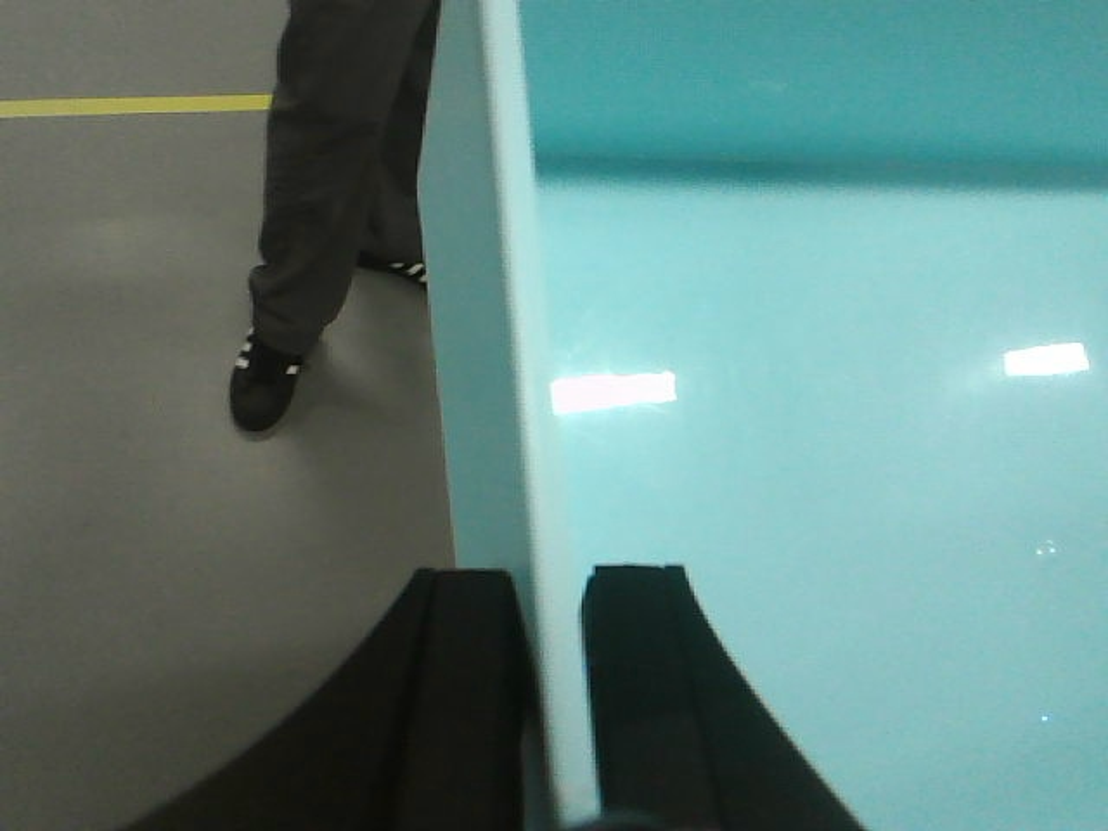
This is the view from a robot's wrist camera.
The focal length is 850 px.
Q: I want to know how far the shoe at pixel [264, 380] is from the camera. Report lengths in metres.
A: Its depth is about 1.387 m.
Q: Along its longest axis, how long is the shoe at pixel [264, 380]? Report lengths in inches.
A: I'd say 5.8 in.
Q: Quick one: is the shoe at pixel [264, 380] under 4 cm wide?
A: no
